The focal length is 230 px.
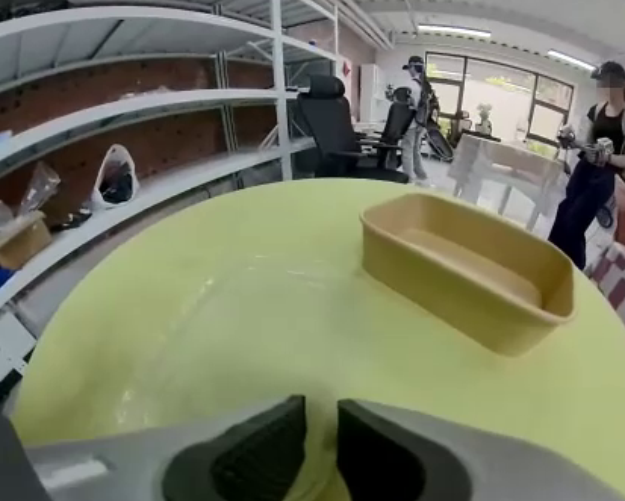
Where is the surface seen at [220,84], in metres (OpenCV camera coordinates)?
(-0.768, -1.428, 1.703)

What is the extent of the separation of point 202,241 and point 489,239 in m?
0.310

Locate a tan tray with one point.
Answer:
(471,270)

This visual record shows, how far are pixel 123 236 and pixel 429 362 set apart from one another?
1.896 m

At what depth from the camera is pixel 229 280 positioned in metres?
0.199

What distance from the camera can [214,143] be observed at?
1934mm

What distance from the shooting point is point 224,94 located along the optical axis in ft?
3.895

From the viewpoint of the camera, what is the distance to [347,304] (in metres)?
0.169

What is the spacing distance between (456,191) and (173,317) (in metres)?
2.635

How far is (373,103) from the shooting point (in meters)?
4.549

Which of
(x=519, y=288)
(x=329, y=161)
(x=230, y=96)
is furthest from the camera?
(x=329, y=161)

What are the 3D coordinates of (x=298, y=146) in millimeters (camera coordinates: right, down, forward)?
(-121, -933, 2001)

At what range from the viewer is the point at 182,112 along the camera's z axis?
157.8cm

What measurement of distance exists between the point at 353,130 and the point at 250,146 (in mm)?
987

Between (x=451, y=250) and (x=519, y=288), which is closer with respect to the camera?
(x=519, y=288)

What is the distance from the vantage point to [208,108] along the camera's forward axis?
69.11 inches

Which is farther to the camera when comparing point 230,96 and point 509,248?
point 230,96

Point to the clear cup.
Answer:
[309, 469]

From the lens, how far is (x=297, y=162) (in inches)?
110.23
